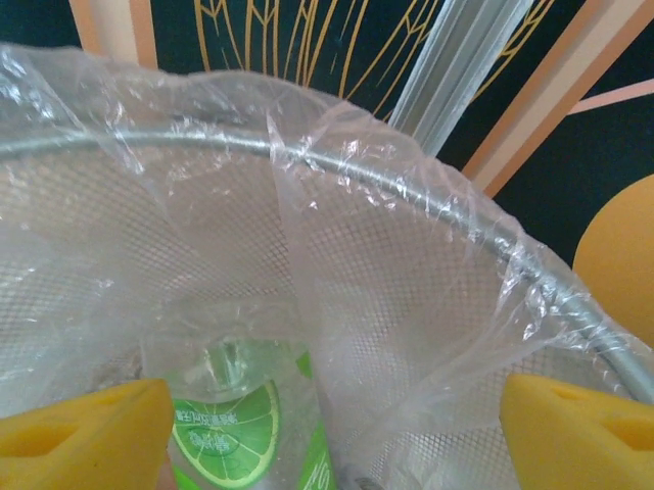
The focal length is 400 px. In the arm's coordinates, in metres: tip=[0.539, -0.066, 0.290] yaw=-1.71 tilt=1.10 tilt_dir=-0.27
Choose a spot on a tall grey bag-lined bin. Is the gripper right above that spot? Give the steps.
Tall grey bag-lined bin: pixel (409, 185)
Going straight down, the gripper lands at: (286, 453)
Error right in the picture: about 0.022 m
Error up in the picture: about 0.062 m
Picture right, in the arm's axes = (cos(yaw), sin(yaw)) = (cos(-1.71), sin(-1.71)) = (-0.139, -0.990)
Picture up, in the arm's axes = (-sin(yaw), cos(yaw)) = (0.990, -0.139)
Move = error right * picture right + error up * picture up = 0.022 * (-0.139, -0.990) + 0.062 * (0.990, -0.139) = (0.058, -0.030) m
Goal = tip + move = (0.539, -0.066) + (0.058, -0.030) = (0.597, -0.096) m
Length of the move = sqrt(0.058^2 + (-0.030)^2) = 0.065 m
Lined up (within 0.02 m)? 0.065 >= 0.02, so no
